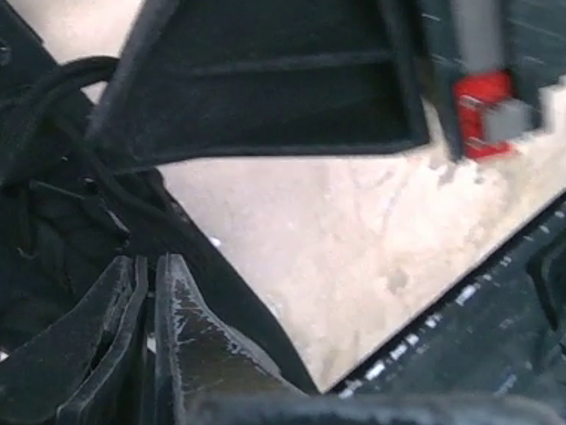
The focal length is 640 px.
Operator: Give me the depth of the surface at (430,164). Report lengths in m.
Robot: 0.338 meters
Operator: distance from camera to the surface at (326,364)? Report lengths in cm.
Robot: 31.7 centimeters
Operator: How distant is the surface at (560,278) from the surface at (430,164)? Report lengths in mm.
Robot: 113 millimeters
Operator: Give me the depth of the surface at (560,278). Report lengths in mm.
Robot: 388 millimeters
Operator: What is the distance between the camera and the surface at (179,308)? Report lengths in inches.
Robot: 4.2 inches
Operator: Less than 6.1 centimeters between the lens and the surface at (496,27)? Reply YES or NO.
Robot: NO
